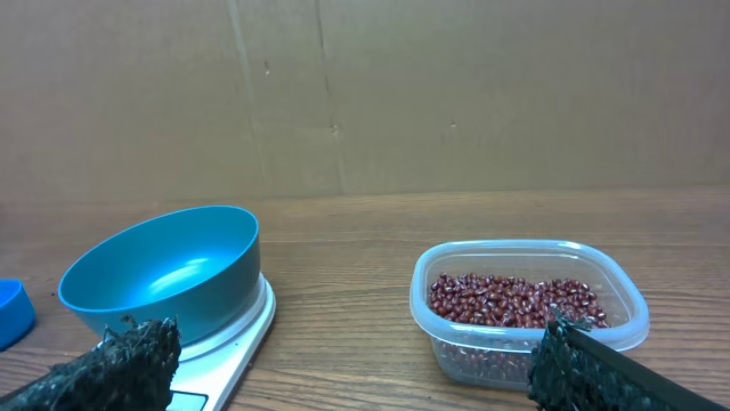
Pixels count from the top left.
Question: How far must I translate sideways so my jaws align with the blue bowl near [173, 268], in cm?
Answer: left: 20.7

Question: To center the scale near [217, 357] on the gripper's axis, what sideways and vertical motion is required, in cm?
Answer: left: 12.5 / down: 17.9

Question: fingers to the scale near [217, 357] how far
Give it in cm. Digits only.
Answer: 27.0

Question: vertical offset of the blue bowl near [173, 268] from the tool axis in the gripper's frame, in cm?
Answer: down: 16.0

